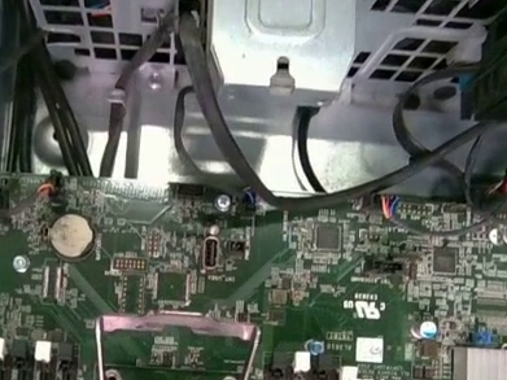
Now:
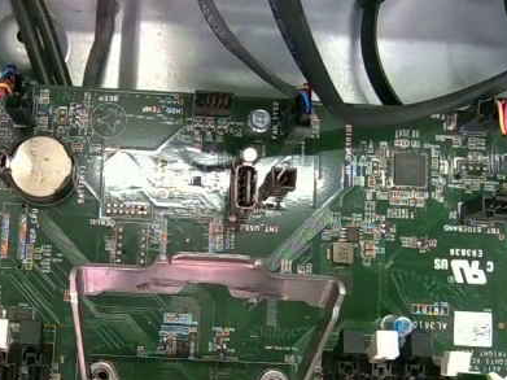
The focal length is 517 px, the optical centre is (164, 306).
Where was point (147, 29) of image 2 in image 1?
[146, 129]
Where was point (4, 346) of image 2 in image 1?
[47, 360]
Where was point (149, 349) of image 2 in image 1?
[144, 361]
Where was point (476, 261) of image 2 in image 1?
[373, 302]
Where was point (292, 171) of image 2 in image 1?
[243, 242]
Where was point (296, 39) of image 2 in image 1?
[239, 169]
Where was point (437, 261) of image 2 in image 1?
[345, 302]
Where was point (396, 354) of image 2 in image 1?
[308, 368]
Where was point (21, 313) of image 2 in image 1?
[57, 336]
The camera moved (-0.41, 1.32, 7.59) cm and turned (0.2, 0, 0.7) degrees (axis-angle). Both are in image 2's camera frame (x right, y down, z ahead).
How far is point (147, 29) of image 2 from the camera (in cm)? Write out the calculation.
Same point in image 1: (146, 129)
Lens distortion: small
Corrected for the turn = (146, 129) rotated by (-0.2, 0, -0.7) degrees = (144, 131)
Disparity in y = 131 - 29 = 102 px
Pixels from centre = 131 - 306 = -175 px
Depth = (focal length × move down - pixels from centre × move ahead) / disparity = (517 × 1.32 - (-175) × 7.59) / 102 = (682.44 - (-1328.25)) / 102 = 2010.69 / 102 = 19.7 cm
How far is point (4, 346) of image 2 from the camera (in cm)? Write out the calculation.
Same point in image 1: (47, 360)
Lens distortion: small
Corrected for the turn = (47, 360) rotated by (-0.2, 0, -0.7) degrees = (48, 363)
Disparity in x = 48 - 4 = 44 px
Pixels from centre = 48 - 164 = -116 px
Depth = (focal length × move right - pixels from centre × move ahead) / disparity = (517 × (-0.41) - (-116) × 7.59) / 44 = (-211.97 - (-880.44)) / 44 = 668.47 / 44 = 15.2 cm
